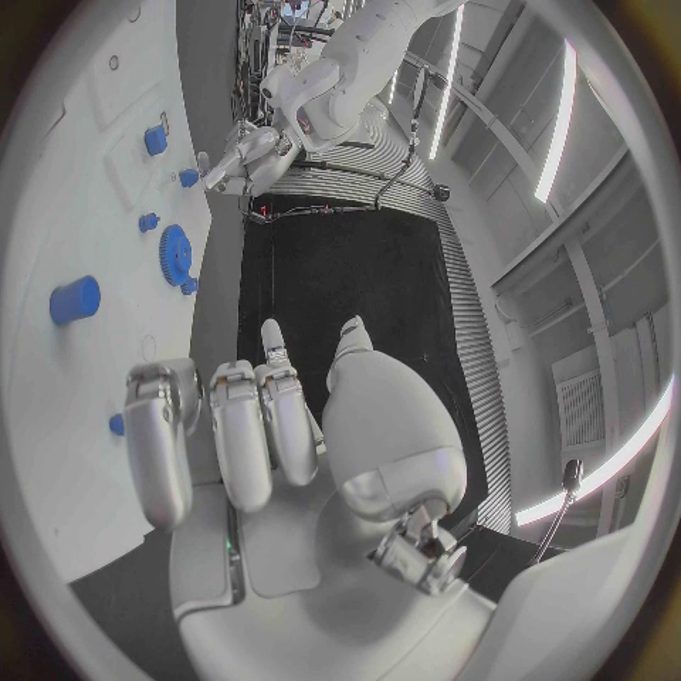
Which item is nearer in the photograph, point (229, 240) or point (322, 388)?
point (229, 240)

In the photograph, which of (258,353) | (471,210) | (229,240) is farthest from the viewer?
(471,210)

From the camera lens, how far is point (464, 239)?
62.16 inches

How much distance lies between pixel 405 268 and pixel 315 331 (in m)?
0.64

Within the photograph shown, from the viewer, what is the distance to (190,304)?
0.24m

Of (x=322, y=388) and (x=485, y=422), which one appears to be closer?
(x=322, y=388)

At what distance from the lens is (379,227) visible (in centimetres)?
108.3

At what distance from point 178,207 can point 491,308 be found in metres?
2.05

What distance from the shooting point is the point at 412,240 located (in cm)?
114.7

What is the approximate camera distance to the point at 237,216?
508mm

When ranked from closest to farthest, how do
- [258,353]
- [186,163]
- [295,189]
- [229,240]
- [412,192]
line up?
[186,163], [229,240], [258,353], [295,189], [412,192]

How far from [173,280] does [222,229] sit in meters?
0.26

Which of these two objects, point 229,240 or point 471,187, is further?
point 471,187

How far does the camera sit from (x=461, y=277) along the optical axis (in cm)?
137.1

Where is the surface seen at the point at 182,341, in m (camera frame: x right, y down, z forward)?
(-0.205, 0.001, 0.211)

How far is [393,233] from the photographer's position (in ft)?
3.63

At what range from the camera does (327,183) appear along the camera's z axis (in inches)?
41.75

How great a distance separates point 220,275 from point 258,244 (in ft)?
1.87

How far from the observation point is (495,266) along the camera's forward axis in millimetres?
1609

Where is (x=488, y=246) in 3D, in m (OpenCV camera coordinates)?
(1.774, -0.867, 1.682)

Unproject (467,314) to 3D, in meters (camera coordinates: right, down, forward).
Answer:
(1.043, -0.163, 1.287)

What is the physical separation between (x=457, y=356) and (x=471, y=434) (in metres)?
0.44

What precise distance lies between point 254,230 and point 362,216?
624 millimetres
